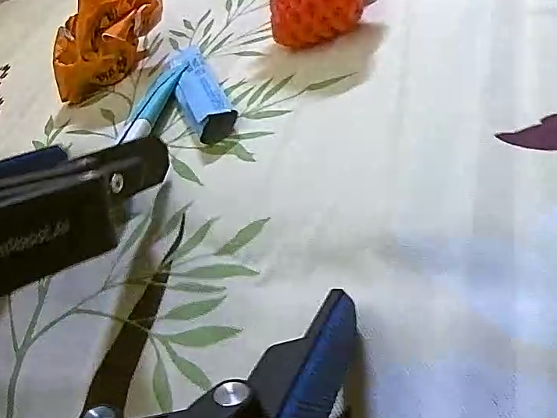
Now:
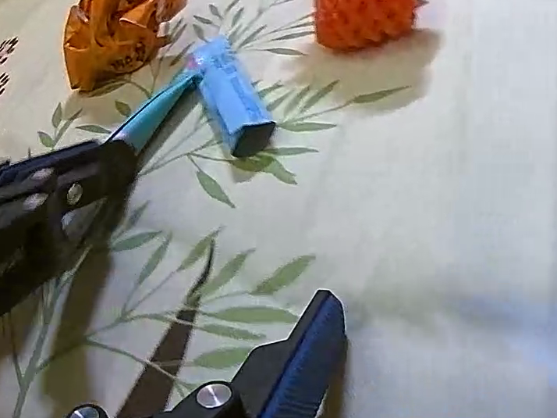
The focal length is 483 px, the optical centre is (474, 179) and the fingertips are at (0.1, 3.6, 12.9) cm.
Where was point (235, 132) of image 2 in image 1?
[202, 121]
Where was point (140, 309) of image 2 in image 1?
[121, 277]
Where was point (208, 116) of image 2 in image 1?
[181, 113]
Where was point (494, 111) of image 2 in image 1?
[433, 88]
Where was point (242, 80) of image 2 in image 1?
[210, 79]
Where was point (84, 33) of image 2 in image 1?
[71, 50]
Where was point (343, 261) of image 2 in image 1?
[293, 219]
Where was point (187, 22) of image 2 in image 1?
[163, 36]
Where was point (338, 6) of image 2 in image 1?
[290, 8]
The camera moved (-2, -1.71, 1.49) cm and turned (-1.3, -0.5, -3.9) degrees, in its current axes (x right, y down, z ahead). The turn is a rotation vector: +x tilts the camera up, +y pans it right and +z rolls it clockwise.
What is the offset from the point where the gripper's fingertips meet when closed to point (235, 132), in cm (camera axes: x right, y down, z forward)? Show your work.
Same point in image 1: (202, 121)
Lens distortion: too large to triangulate
Depth by eye ≈ 14.8 cm
Right of the camera ≈ -8.0 cm
Down from the camera ≈ -1.6 cm
Offset = (right, down, depth) - fingertips = (-8.0, -1.6, 14.8) - (0.1, 3.6, 12.9) = (-8.1, -5.2, 1.9) cm
Would the fingertips close on that exact spot? no
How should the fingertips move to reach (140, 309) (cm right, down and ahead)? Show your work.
Same point in image 1: (121, 277)
Lens distortion: too large to triangulate
Depth by eye ≈ 11.7 cm
Right of the camera ≈ -10.1 cm
Down from the camera ≈ 4.0 cm
Offset = (right, down, depth) - fingertips = (-10.1, 4.0, 11.7) - (0.1, 3.6, 12.9) = (-10.2, 0.4, -1.2) cm
Would the fingertips close on that exact spot? no
